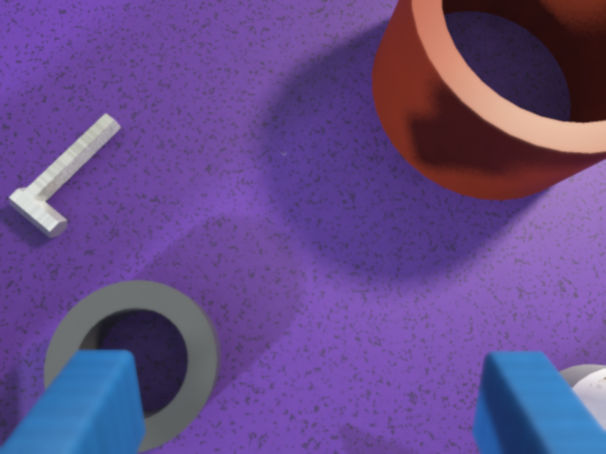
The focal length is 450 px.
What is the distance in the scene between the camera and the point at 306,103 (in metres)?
0.178

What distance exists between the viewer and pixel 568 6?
177 millimetres

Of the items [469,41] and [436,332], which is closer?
[436,332]

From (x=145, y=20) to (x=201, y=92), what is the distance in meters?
0.038

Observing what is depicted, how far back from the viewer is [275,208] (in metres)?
0.167

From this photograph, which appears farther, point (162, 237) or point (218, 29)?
point (218, 29)

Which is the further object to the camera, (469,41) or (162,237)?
(469,41)

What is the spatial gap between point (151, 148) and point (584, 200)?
170 mm

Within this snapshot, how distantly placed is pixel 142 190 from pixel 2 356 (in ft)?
0.228

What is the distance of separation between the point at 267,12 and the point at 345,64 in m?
0.039

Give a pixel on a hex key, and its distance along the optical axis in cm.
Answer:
[58,175], 15.5 cm

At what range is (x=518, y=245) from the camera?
0.174 m

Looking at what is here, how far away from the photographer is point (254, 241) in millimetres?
164

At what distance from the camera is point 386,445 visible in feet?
0.500

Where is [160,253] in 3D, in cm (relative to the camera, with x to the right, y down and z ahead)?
(-5.0, 0.9, 15.9)

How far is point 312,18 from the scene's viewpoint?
0.615 ft

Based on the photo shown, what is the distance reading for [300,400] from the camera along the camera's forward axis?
0.502 feet

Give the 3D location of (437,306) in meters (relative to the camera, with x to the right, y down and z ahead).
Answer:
(0.049, 0.029, 0.165)
